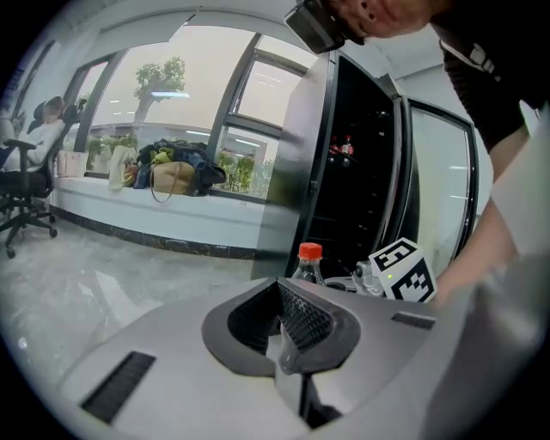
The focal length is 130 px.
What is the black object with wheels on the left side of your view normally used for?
Sitting on.
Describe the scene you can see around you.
You are in a bright indoor room with large windows, and a tall dark cabinet-like unit stands open ahead of you. A person leans in from the right near a cube with black-and-white markers, and a bottle with a red cap is just beyond your gripper. On the left, someone sits in an office chair, and bags and other items are piled on the window ledge.
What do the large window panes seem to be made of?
Glass.
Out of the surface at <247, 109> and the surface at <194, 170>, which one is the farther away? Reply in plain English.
Ranking the surface at <247, 109> and the surface at <194, 170> by depth, the farther comes out as the surface at <247, 109>.
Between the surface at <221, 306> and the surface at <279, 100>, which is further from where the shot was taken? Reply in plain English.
Looking at the surface at <279, 100> and the surface at <221, 306>, the one further back is the surface at <279, 100>.
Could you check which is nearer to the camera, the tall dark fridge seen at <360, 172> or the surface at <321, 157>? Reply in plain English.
The nearer to the camera, of the tall dark fridge seen at <360, 172> and the surface at <321, 157>, is the surface at <321, 157>.
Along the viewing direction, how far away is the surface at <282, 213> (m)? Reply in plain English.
The depth at the surface at <282, 213> is 0.396 m.
